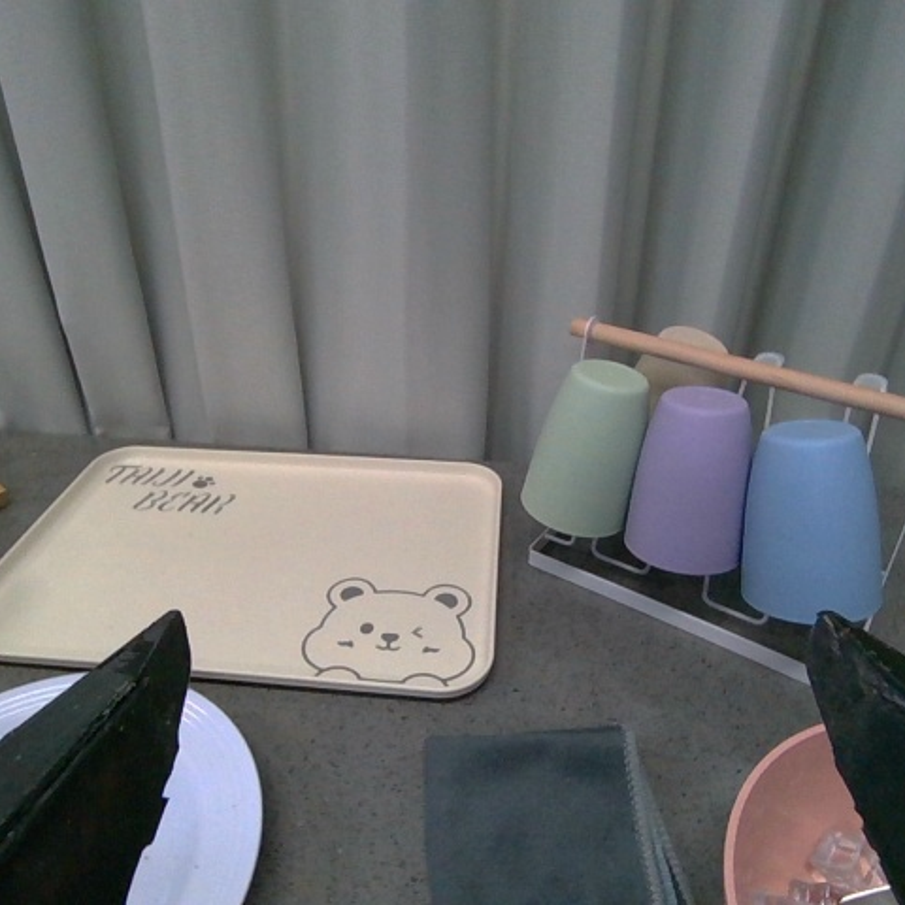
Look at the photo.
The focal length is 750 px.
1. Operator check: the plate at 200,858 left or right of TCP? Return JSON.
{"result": "left"}
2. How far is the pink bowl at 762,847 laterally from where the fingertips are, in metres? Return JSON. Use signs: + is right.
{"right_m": 0.137}
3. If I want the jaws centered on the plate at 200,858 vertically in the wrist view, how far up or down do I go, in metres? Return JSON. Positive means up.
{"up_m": -0.273}
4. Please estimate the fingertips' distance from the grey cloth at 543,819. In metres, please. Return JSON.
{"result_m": 0.328}
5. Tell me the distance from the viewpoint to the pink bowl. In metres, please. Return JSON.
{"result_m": 0.318}
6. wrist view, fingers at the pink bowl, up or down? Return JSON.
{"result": "down"}
